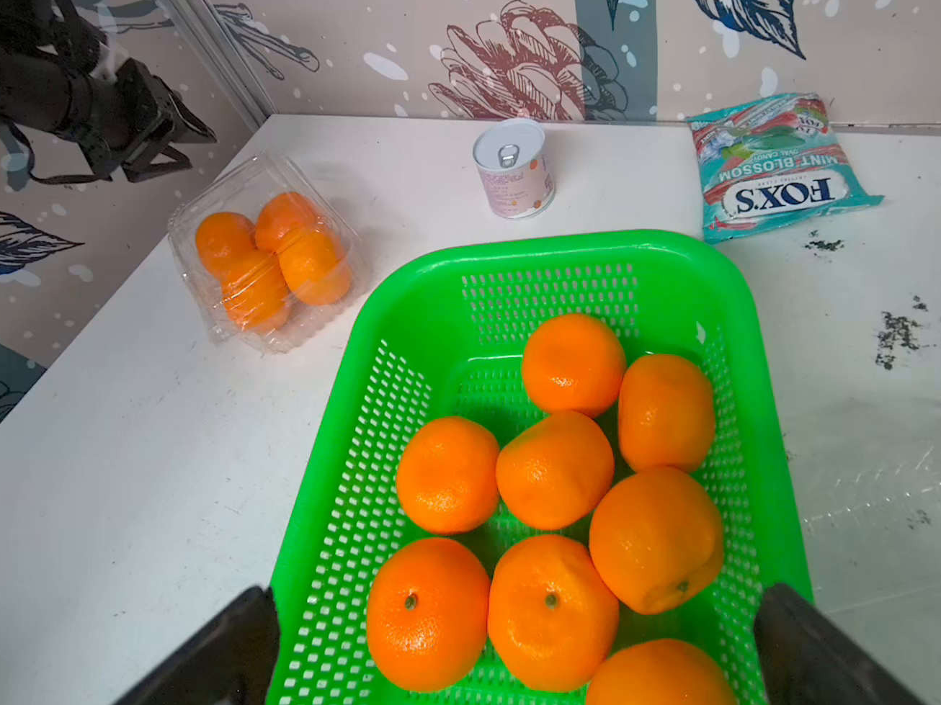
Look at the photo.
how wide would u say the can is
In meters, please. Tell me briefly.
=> 0.066m or so.
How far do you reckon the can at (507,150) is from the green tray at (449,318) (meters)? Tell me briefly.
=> Approximately 0.188m.
